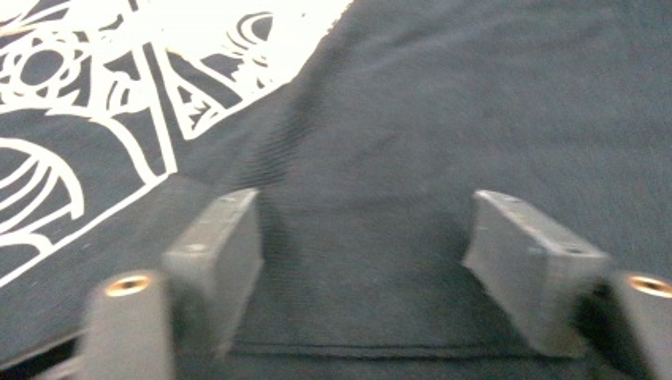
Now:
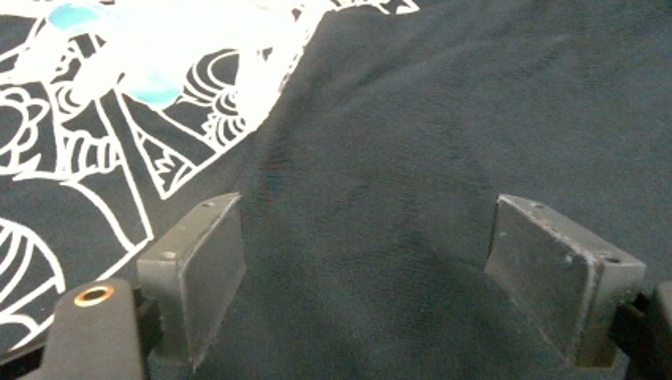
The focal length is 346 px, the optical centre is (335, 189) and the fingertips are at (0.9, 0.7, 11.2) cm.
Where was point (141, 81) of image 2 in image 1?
[178, 36]
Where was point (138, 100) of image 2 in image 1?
[173, 51]
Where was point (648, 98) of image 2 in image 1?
out of view
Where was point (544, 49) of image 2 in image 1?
[586, 23]
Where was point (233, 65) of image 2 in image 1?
[268, 25]
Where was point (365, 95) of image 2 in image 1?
[399, 55]
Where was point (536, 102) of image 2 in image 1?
[573, 71]
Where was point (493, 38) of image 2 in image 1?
[535, 9]
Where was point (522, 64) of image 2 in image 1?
[562, 35]
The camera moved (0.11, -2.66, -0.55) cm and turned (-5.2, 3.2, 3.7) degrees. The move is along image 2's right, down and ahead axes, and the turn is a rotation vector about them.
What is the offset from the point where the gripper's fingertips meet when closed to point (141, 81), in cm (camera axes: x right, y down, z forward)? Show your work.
Same point in image 1: (178, 36)
Lens distortion: small
Without the rotation = (178, 36) rotated by (5.2, -3.2, -3.7) degrees = (135, 4)
Shift in y = 4 − 81 = -77 px
Pixels from centre = 4 − 189 = -185 px
Depth = (focal length × move down − pixels from centre × move ahead) / shift = (346 × (-2.66) − (-185) × (-0.55)) / (-77) = (-920.36 − 101.75) / (-77) = -1022.11 / (-77) = 13.3 cm
Right of the camera = (x − centre x) × depth / focal length = (141 − 335) × 13.3 / 346 = -7.5 cm
Down from the camera = (y − centre y) × depth / focal length = (81 − 189) × 13.3 / 346 = -4.2 cm
From the fingertips = (right, down, depth) − fingertips = (-7.5, -4.2, 13.3) − (0.9, 0.7, 11.2) = (-8.4, -4.9, 2.1) cm
Between the fingers? no
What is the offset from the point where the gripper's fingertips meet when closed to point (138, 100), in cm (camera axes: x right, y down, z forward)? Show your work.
Same point in image 1: (173, 51)
Lens distortion: small
Without the rotation = (173, 51) rotated by (5.2, -3.2, -3.7) degrees = (131, 21)
Shift in y = 21 − 100 = -79 px
Pixels from centre = 21 − 189 = -168 px
Depth = (focal length × move down − pixels from centre × move ahead) / shift = (346 × (-2.66) − (-168) × (-0.55)) / (-79) = (-920.36 − 92.4) / (-79) = -1012.76 / (-79) = 12.8 cm
Right of the camera = (x − centre x) × depth / focal length = (138 − 335) × 12.8 / 346 = -7.3 cm
Down from the camera = (y − centre y) × depth / focal length = (100 − 189) × 12.8 / 346 = -3.3 cm
From the fingertips = (right, down, depth) − fingertips = (-7.3, -3.3, 12.8) − (0.9, 0.7, 11.2) = (-8.2, -4.0, 1.6) cm
Between the fingers? no
